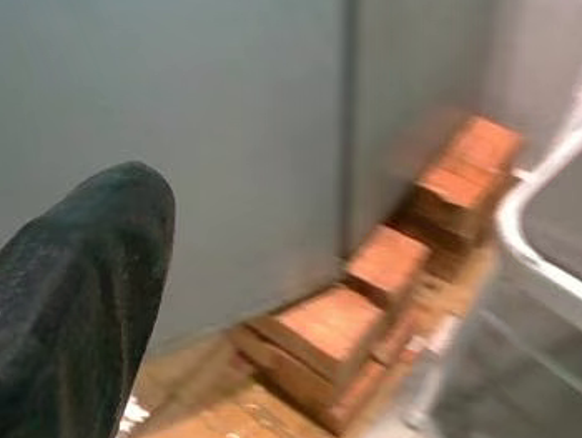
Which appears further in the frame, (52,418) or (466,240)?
(466,240)

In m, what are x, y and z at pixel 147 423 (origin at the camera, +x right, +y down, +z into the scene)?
(-0.189, 0.268, 0.923)

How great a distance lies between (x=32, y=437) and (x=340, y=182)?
0.678 meters

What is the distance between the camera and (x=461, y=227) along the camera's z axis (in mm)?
950

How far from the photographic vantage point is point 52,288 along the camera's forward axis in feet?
0.221

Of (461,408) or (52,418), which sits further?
(461,408)

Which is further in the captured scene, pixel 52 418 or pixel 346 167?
pixel 346 167

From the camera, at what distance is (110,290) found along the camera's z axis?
7.8 cm

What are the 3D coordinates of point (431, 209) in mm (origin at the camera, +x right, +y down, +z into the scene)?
(204, -15, 961)

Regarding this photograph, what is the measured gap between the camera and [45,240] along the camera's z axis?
0.073 m

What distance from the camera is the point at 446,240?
987mm

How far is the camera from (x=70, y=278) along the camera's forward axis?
0.069 metres

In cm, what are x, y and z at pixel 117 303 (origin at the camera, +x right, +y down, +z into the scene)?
(-2.0, 1.0, 8.1)

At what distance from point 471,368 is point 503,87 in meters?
0.436

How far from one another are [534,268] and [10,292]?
57.5 cm

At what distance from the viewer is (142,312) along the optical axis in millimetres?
92

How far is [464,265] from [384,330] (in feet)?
0.772

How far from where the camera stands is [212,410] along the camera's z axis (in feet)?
3.057

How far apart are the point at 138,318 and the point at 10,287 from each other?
0.085ft

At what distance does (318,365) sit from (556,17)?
583 mm

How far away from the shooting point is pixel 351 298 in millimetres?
839
